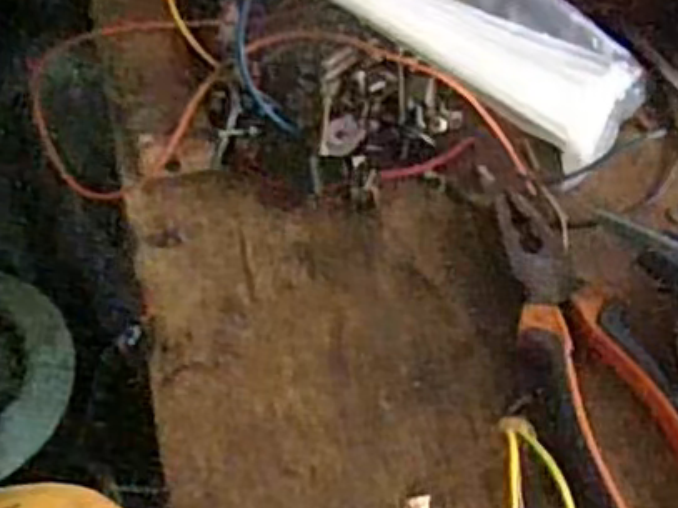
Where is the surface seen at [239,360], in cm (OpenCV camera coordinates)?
(-4.4, 4.8, 48.2)

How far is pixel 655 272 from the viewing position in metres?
0.47

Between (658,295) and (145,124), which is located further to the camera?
(145,124)

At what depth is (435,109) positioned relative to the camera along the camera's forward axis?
1.677 ft

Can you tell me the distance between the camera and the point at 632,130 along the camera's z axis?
1.777ft

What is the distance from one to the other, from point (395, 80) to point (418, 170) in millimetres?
52

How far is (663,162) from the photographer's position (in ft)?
1.75

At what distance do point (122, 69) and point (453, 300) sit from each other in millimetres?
209

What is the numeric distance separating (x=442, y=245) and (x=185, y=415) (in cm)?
14.4

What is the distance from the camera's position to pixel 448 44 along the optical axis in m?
0.51

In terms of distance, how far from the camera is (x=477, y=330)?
0.48 m

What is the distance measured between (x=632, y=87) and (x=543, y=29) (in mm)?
57

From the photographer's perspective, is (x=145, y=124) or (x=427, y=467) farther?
(x=145, y=124)

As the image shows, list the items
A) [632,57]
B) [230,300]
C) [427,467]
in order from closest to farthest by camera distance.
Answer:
1. [427,467]
2. [230,300]
3. [632,57]

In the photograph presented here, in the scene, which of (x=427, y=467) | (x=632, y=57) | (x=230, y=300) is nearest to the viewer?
(x=427, y=467)

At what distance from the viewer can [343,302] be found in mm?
498

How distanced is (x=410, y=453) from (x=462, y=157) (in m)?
0.17

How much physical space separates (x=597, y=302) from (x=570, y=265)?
0.072ft

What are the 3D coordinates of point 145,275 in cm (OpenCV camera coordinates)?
(-9.0, 1.0, 50.8)

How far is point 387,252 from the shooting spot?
1.672 ft

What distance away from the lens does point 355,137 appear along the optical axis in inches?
20.27

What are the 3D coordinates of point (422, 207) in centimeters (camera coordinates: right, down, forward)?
(4.2, -2.3, 52.2)
